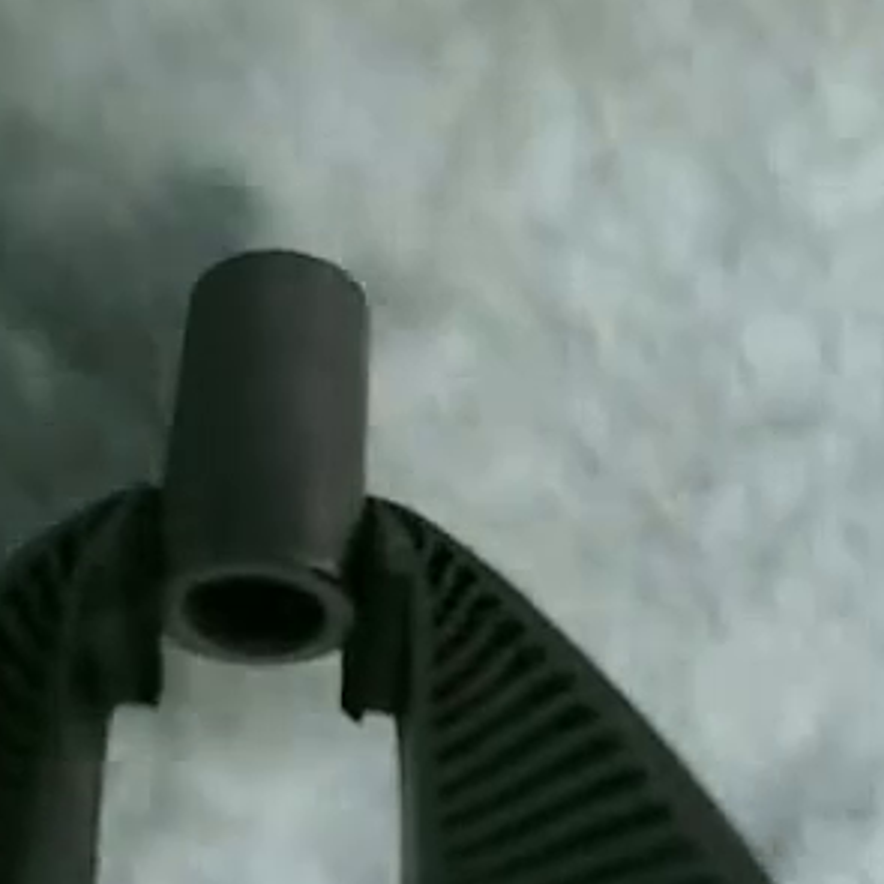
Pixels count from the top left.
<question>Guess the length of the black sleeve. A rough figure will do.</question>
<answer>~4 centimeters.</answer>
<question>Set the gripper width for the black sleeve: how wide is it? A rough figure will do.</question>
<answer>~2 centimeters.</answer>
